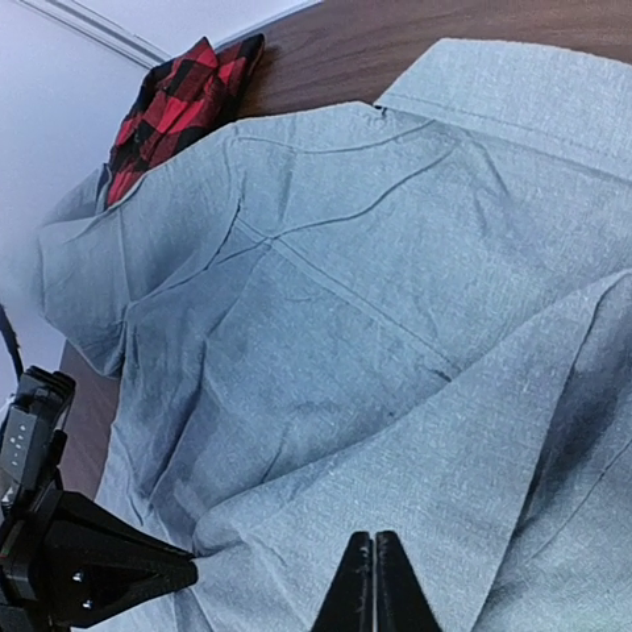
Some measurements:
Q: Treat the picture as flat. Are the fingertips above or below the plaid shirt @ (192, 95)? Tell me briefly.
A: In the picture, the fingertips are below the plaid shirt @ (192, 95).
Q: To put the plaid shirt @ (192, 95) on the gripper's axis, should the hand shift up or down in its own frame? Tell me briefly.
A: It's up in the gripper's frame.
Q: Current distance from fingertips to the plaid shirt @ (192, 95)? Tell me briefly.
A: About 38.8 centimeters from the plaid shirt @ (192, 95).
